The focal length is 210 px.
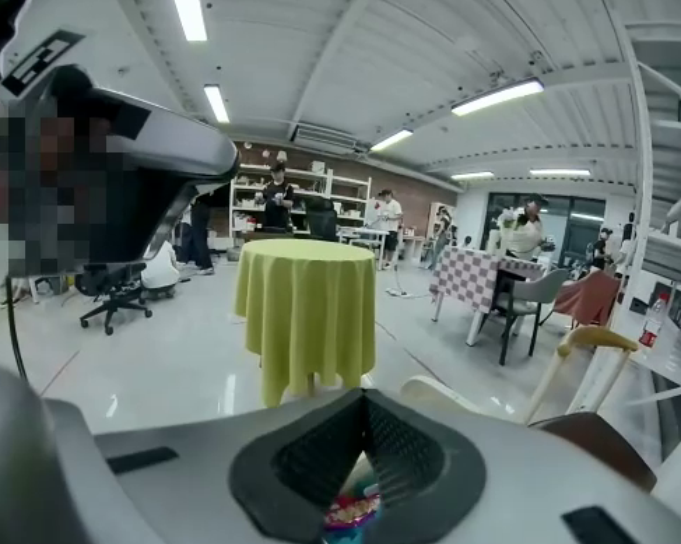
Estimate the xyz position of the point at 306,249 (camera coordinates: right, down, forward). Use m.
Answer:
(-0.146, -0.097, 0.916)

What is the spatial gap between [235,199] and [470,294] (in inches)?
180.26

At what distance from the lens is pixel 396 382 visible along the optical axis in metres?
1.092

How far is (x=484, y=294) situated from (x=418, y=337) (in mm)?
632

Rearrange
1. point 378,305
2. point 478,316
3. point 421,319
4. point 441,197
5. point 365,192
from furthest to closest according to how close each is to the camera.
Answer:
point 441,197 > point 365,192 > point 378,305 > point 421,319 > point 478,316

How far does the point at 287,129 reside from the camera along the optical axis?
4171 mm

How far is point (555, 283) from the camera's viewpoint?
1.005 metres

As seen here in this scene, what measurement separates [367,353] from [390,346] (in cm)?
63.7

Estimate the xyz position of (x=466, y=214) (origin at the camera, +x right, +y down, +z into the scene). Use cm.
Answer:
(353.0, -169.9, 530.3)

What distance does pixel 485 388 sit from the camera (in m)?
0.994

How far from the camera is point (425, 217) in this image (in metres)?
5.720

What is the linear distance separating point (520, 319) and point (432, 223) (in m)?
4.369

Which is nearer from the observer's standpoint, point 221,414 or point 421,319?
point 221,414

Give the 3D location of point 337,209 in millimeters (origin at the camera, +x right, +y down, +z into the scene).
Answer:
(-79, -1462, 4844)

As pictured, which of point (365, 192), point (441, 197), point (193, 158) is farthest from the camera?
point (441, 197)

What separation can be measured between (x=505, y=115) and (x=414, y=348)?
3586mm

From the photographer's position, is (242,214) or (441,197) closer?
(242,214)

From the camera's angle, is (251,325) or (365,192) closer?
(251,325)

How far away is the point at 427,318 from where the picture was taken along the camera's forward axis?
200.4 cm

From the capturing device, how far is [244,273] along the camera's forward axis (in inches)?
33.14

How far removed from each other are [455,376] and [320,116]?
459.1 centimetres

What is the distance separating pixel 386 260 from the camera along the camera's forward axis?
14.777 feet

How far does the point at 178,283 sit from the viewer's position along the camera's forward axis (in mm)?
2458
